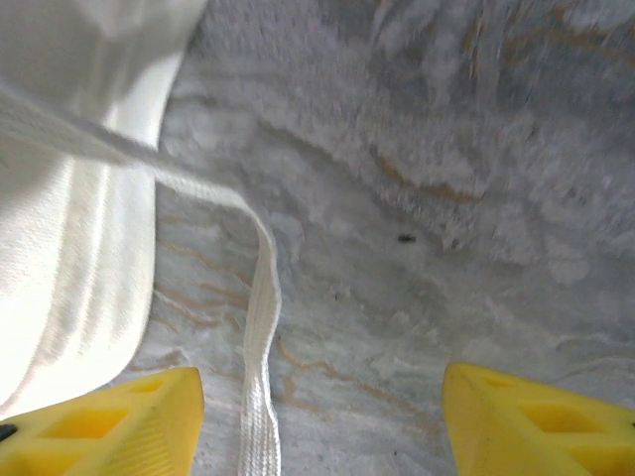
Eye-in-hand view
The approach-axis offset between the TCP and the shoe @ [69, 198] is 3.6 cm.
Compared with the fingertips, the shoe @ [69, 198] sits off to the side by 7.3 cm to the left.
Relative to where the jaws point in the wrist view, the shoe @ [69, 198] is 3.5 cm up.
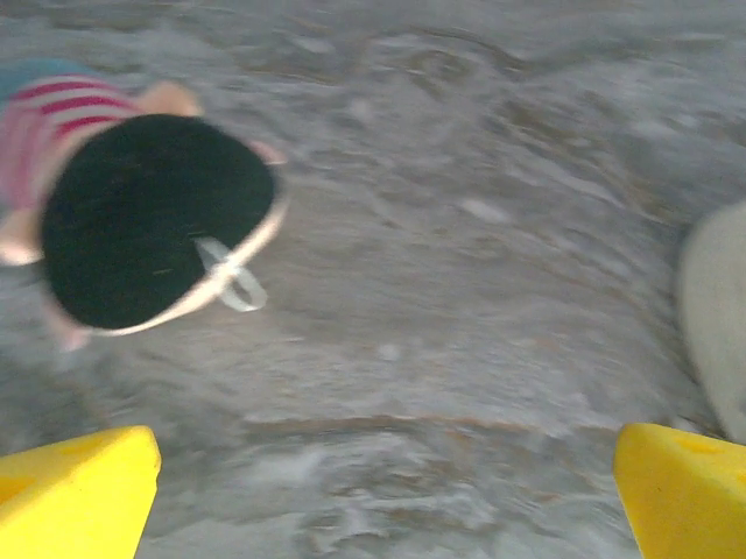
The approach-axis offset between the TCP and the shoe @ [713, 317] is 16.1 cm.
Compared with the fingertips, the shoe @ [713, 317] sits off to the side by 19.2 cm to the right.
